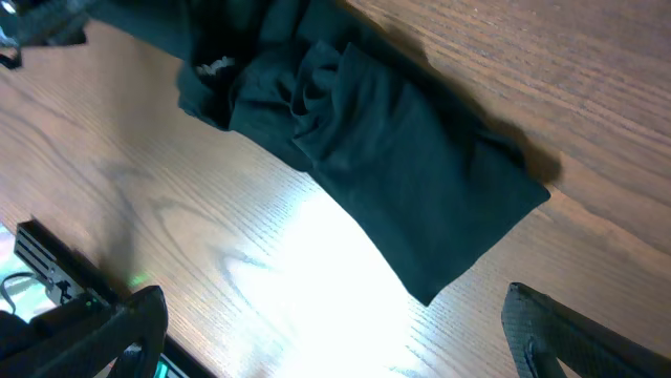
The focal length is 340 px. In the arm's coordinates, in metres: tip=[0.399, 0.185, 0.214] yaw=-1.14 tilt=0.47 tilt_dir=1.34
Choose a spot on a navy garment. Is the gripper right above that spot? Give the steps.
Navy garment: pixel (295, 79)
Going straight down, the gripper lands at: (422, 199)
Offset right in the image ≈ -0.109 m
Offset up in the image ≈ 0.096 m
Image right, in the arm's axes = (cos(yaw), sin(yaw)) = (cos(-1.14), sin(-1.14)) = (0.418, -0.909)
Image up, in the arm's axes = (-sin(yaw), cos(yaw)) = (0.909, 0.418)
Move = offset right × image right + offset up × image up = -0.109 × (0.418, -0.909) + 0.096 × (0.909, 0.418) = (0.042, 0.139) m
Goal = tip + move = (0.399, 0.185) + (0.042, 0.139) = (0.441, 0.324) m
Distance to move = √(0.042² + 0.139²) = 0.145 m
Lined up (within 0.02 m)? 0.145 ≥ 0.02, so no
